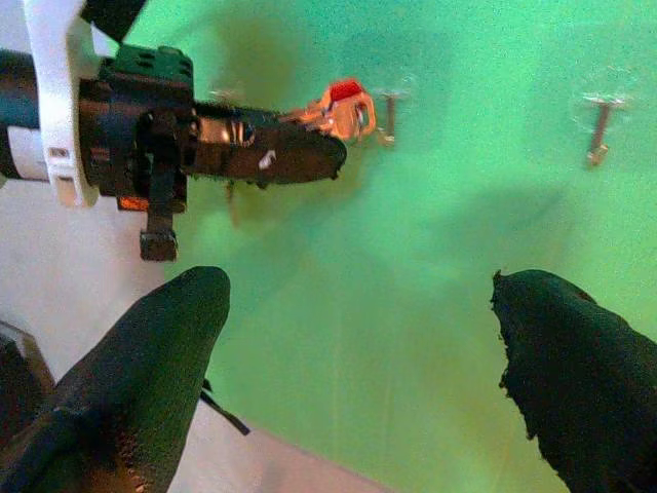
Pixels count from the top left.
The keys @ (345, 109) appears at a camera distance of 17.2cm.
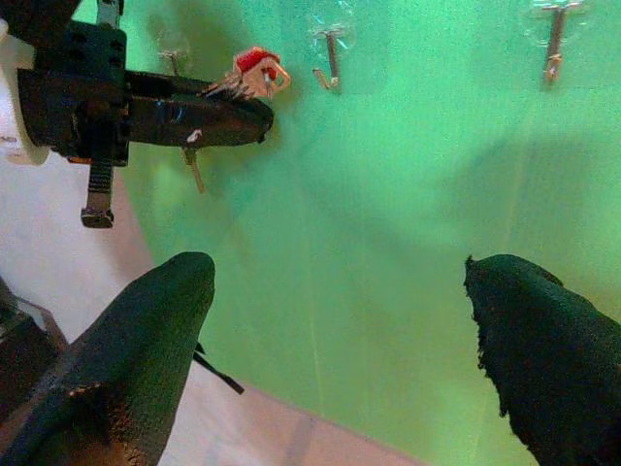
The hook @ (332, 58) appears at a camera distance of 17.8cm.
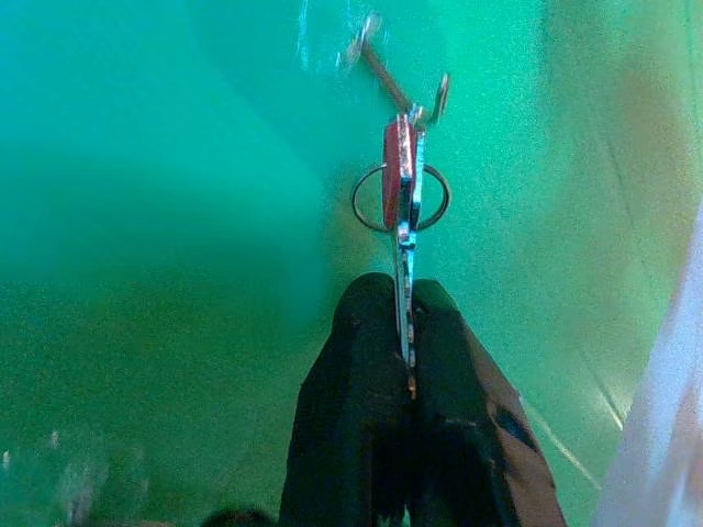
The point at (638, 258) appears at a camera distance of 21.3cm.
